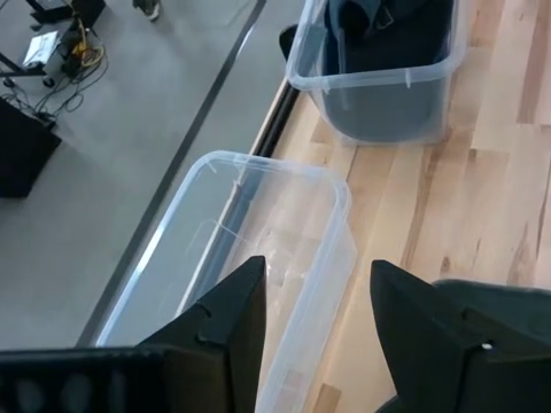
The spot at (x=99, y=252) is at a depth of 1.88 m.
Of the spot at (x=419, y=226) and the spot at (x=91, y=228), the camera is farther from the spot at (x=91, y=228).
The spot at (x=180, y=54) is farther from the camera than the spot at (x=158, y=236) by 2.01 m.
